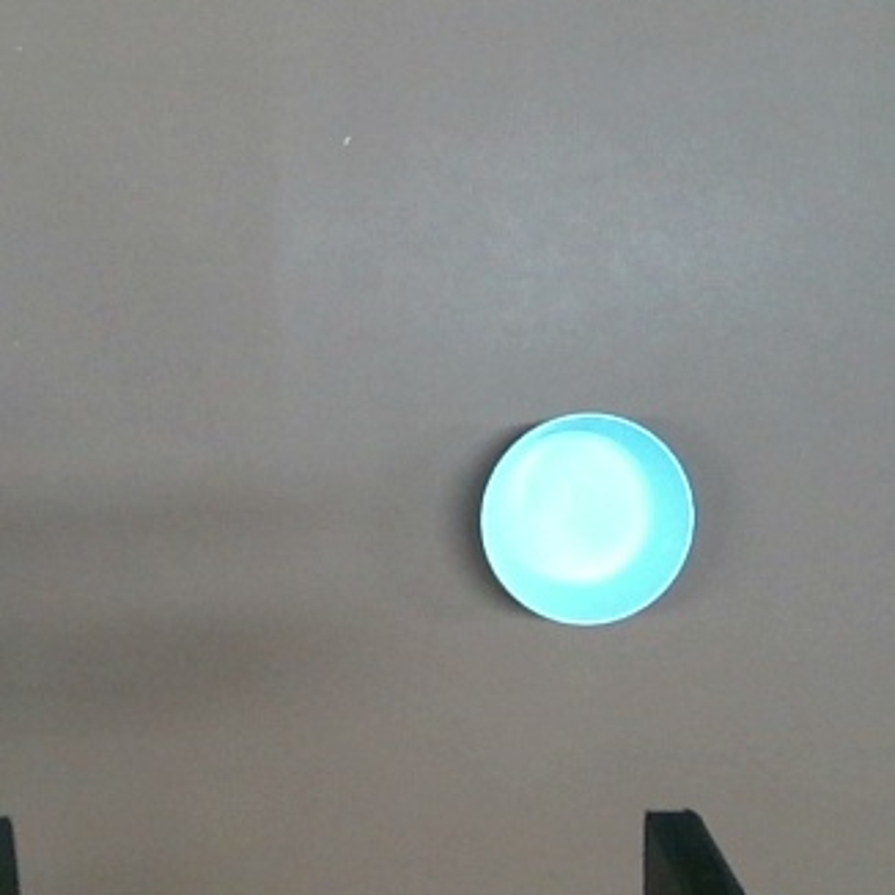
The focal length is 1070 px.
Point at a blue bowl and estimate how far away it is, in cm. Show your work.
Pixel: (588, 509)
Edge pixels: (481, 520), (693, 520)
Size in pixels = 693 − 481 = 212 px
Physical size ≈ 12.1 cm
Distance = focal length × physical size ÷ size in pixels = 1070 × 12.1 ÷ 212 = 61.1 cm
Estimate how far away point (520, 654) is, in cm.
65.1
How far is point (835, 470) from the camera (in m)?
0.639
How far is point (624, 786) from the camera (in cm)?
65.9
